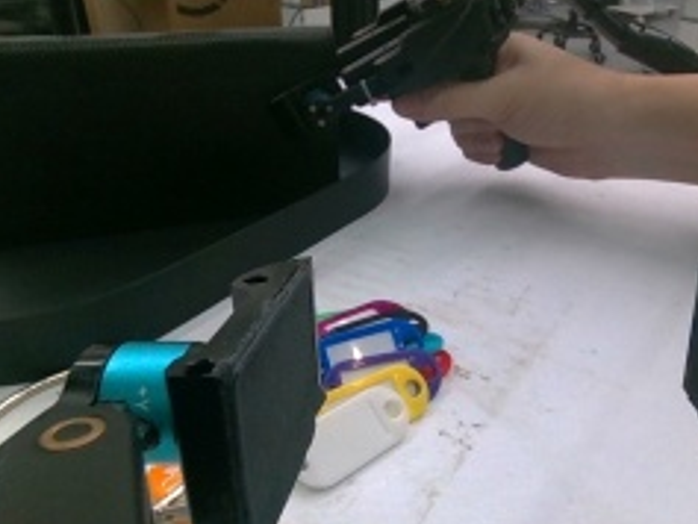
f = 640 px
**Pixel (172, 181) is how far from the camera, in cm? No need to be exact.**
Its depth is about 36 cm.

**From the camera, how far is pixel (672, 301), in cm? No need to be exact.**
It's about 30 cm away.

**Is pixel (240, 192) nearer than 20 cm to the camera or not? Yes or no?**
no

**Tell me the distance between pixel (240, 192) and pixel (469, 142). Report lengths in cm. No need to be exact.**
Approximately 14 cm.

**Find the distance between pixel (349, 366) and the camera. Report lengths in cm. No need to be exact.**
24 cm or so.

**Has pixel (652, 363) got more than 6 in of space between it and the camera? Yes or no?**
yes

